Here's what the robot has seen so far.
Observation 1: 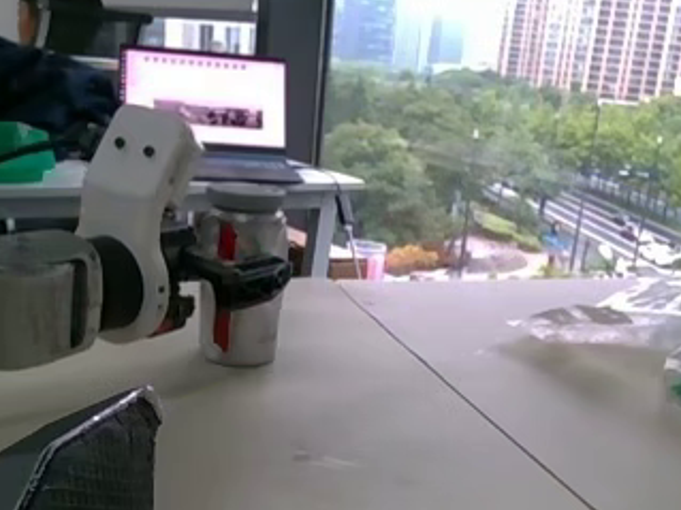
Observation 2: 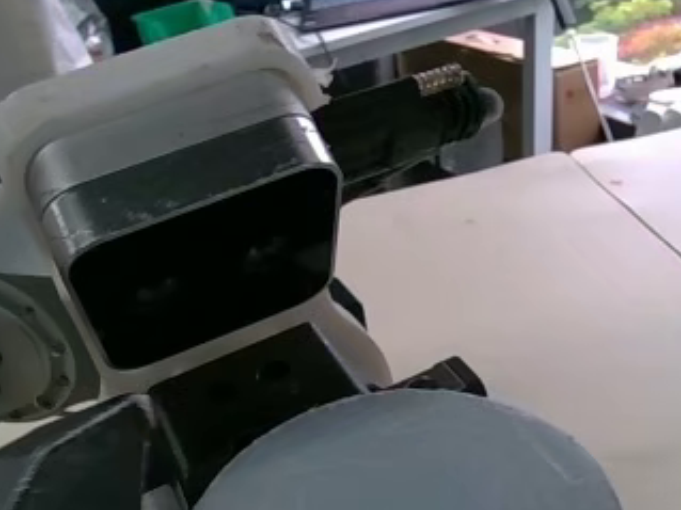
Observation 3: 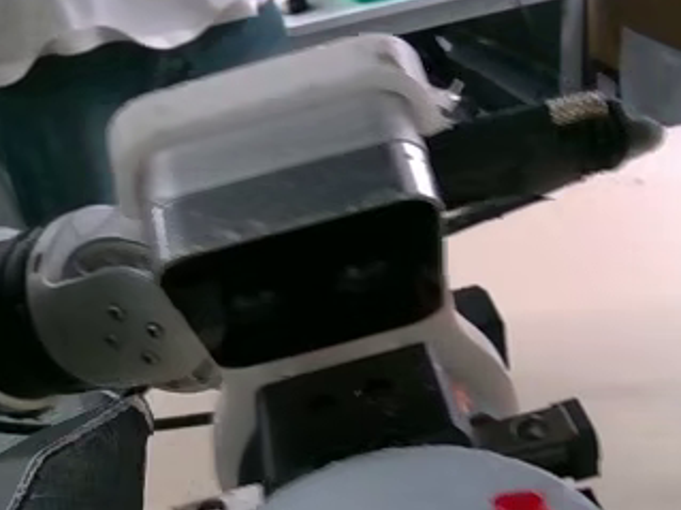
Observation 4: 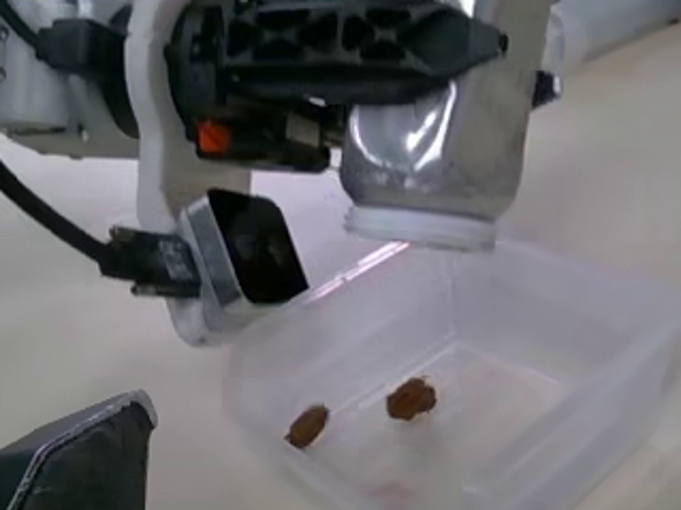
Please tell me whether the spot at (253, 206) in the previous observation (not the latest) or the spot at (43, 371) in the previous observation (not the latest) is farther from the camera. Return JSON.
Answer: {"answer": "spot at (43, 371) in the previous observation (not the latest)"}
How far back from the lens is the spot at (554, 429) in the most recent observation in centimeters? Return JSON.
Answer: {"answer_cm": 22.6}
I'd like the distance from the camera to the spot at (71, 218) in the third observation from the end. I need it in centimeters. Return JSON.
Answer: {"answer_cm": 11.0}
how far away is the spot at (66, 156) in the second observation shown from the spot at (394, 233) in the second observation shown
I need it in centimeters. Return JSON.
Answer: {"answer_cm": 46.7}
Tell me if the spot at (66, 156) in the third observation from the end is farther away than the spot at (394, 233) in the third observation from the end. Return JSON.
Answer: {"answer": false}
